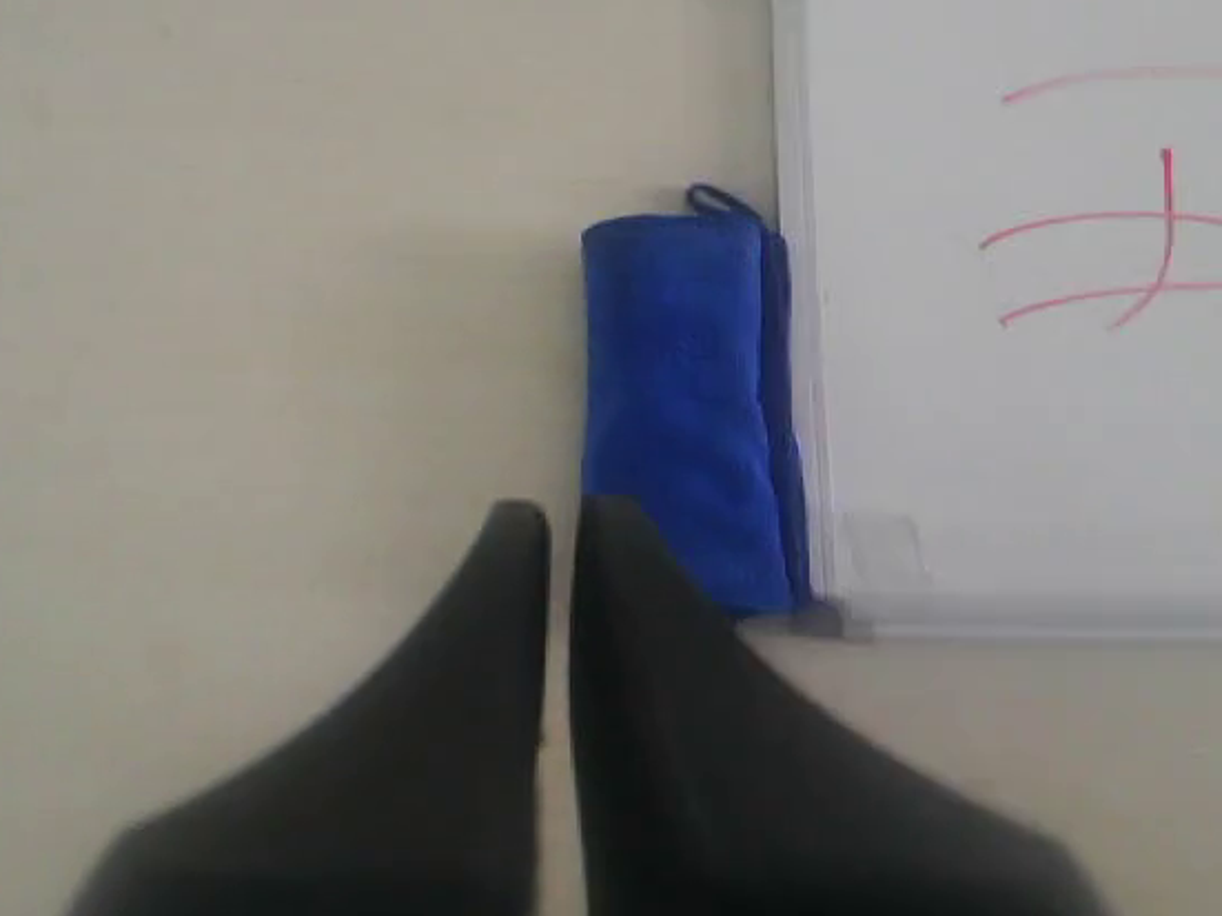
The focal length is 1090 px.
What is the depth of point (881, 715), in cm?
39.1
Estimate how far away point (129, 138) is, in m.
0.48
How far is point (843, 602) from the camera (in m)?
0.39
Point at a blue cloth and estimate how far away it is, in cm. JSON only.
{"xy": [679, 409], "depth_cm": 38.6}
